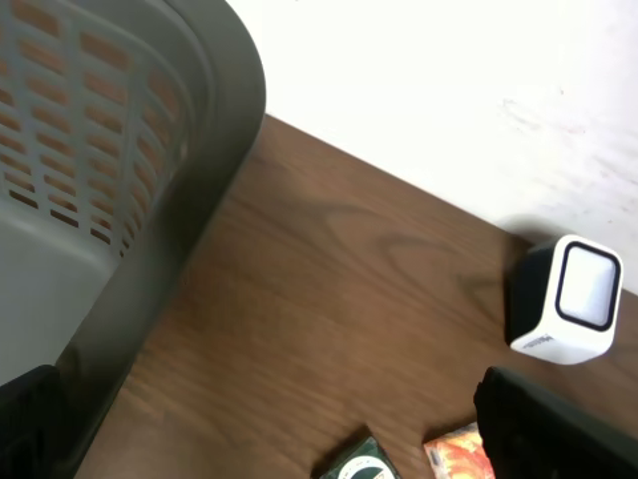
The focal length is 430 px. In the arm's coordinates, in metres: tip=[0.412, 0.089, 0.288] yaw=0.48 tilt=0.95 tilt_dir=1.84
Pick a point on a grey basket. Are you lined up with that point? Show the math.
Grey basket: pixel (51, 120)
Spot straight below the gripper: (156, 437)
Error right in the image ≈ -0.095 m
Error up in the image ≈ 0.167 m
Image right, in the arm's axes = (cos(yaw), sin(yaw)) = (cos(0.48), sin(0.48)) = (0.887, 0.462)
Image up, in the arm's axes = (-sin(yaw), cos(yaw)) = (-0.462, 0.887)
Move = error right × image right + error up × image up = -0.095 × (0.887, 0.462) + 0.167 × (-0.462, 0.887) = (-0.161, 0.104) m
New position = tip + move = (0.412, 0.089) + (-0.161, 0.104) = (0.251, 0.193) m
Length of the move = √((-0.161)² + 0.104²) = 0.192 m
Lined up (within 0.02 m)? 0.192 ≥ 0.02, so no
